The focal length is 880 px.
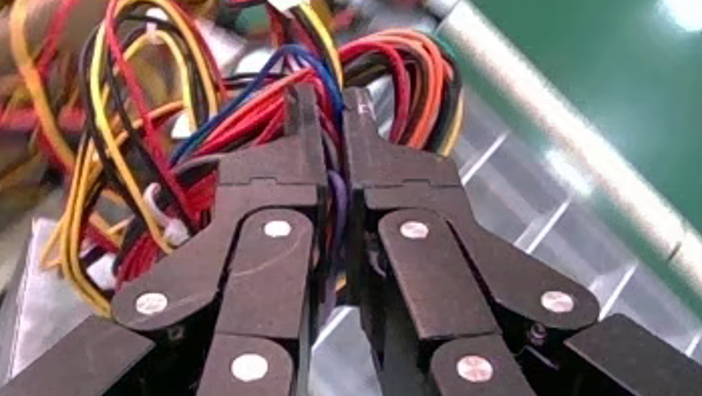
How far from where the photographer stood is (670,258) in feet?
2.31

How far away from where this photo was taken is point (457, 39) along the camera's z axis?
705 mm

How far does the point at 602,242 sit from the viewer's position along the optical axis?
717mm

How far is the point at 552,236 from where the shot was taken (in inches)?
28.70

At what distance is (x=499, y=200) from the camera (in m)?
0.74

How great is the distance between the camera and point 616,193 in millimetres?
713

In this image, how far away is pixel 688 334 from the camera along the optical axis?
0.69 metres
